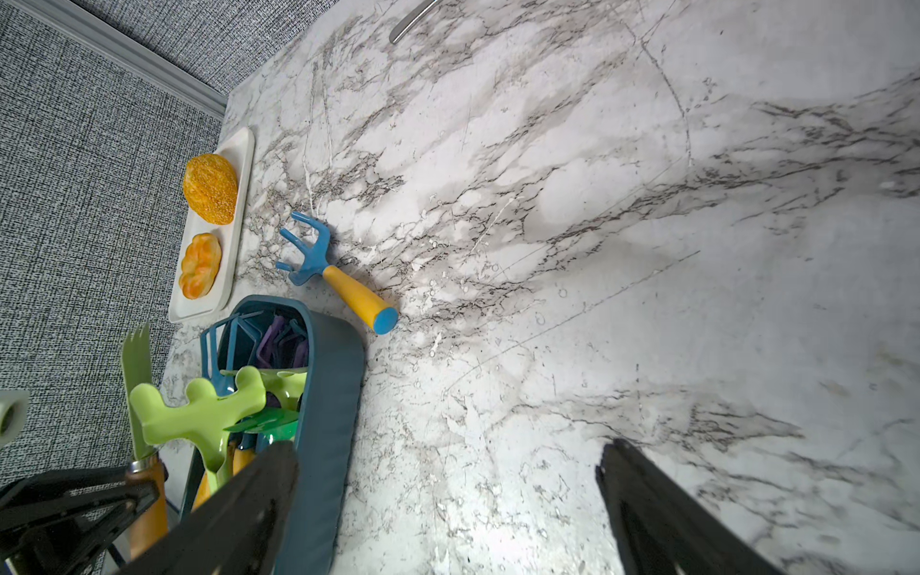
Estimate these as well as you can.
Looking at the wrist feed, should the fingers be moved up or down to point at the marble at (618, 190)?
up
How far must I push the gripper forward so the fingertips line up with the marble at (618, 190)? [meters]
0.15
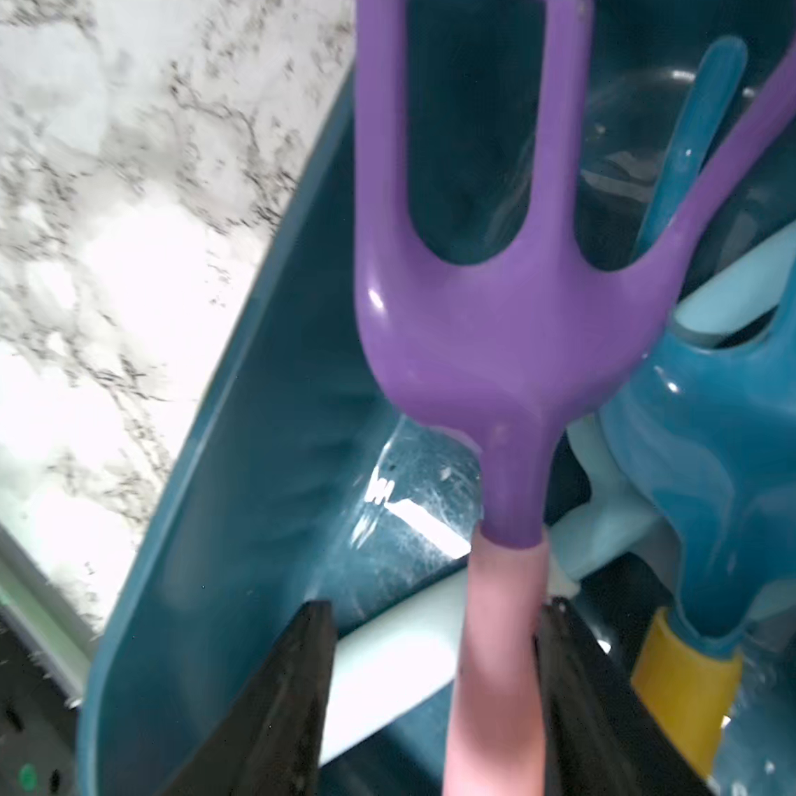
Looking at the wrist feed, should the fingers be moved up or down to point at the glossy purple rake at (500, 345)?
up
